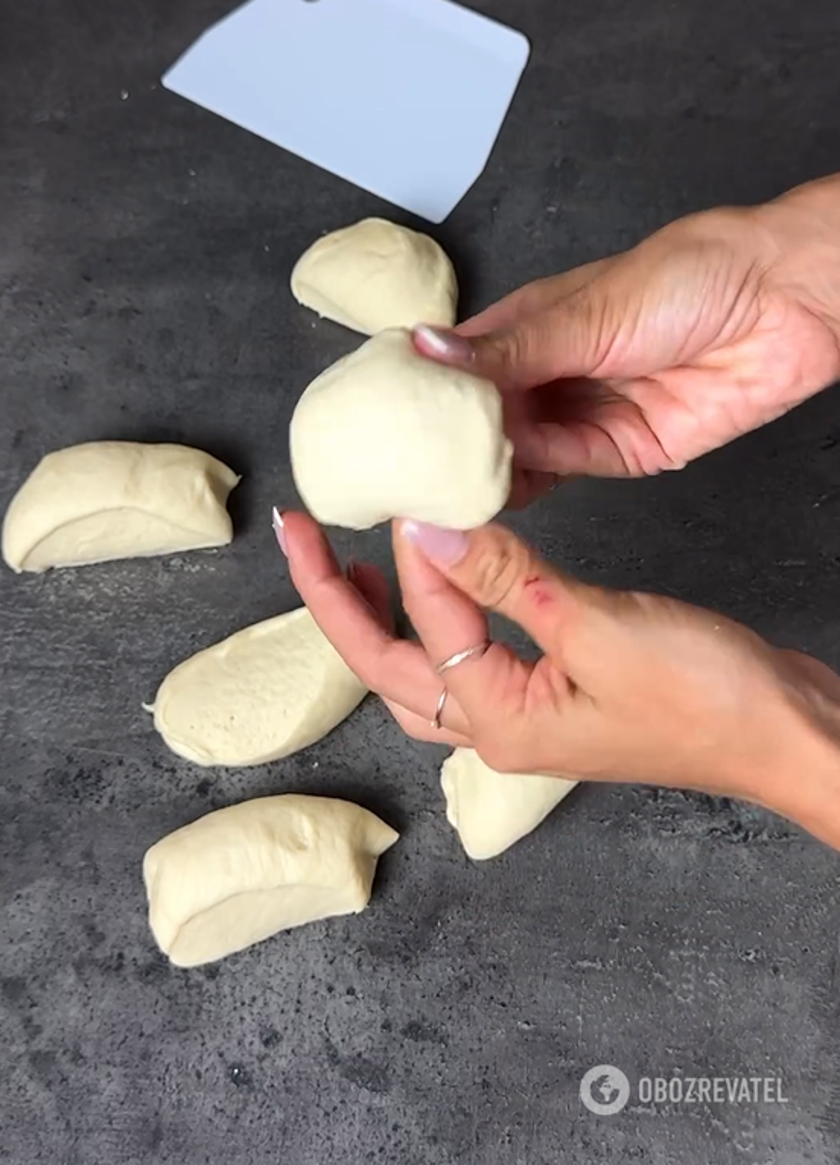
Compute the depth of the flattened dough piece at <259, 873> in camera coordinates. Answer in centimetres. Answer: 68.8
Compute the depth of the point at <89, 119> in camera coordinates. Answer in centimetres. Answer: 85.7
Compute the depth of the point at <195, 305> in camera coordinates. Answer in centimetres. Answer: 81.0
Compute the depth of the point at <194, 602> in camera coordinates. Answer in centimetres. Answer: 75.6
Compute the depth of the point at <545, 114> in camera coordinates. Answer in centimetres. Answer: 84.7
